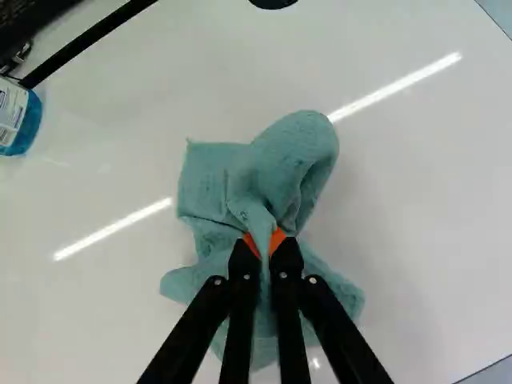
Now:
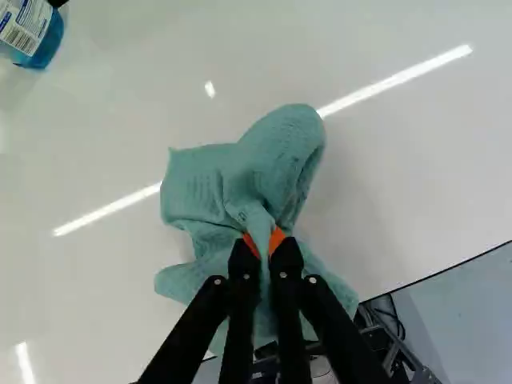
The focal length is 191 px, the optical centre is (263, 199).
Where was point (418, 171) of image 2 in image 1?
[412, 287]
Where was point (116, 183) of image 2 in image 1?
[102, 288]
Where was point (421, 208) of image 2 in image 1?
[416, 327]
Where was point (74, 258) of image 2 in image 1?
[65, 363]
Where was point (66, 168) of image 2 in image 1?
[51, 267]
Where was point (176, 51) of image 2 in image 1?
[158, 146]
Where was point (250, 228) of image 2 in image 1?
moved
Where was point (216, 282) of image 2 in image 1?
on the gripper
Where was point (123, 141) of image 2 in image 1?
[107, 241]
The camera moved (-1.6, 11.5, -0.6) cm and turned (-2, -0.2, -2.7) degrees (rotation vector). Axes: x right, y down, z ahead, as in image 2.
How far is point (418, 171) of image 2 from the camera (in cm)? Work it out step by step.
Same point in image 1: (412, 287)
Lens distortion: small
Corrected for the turn = (412, 287) rotated by (2, 0.2, 2.7) degrees = (407, 286)
Shift in y = 286 - 171 = 115 px
Pixels from centre = 286 - 199 = 87 px
Depth = (focal length * move down - pixels from centre * move ahead) / shift = (191 * 11.5 - 87 * (-0.6)) / 115 = (2196.5 - (-52.2)) / 115 = 2248.7 / 115 = 19.6 cm
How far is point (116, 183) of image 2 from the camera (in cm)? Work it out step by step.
Same point in image 1: (102, 288)
Lens distortion: small
Corrected for the turn = (102, 288) rotated by (2, 0.2, 2.7) degrees = (102, 272)
Shift in y = 272 - 183 = 89 px
Pixels from centre = 272 - 199 = 73 px
Depth = (focal length * move down - pixels from centre * move ahead) / shift = (191 * 11.5 - 73 * (-0.6)) / 89 = (2196.5 - (-43.8)) / 89 = 2240.3 / 89 = 25.2 cm
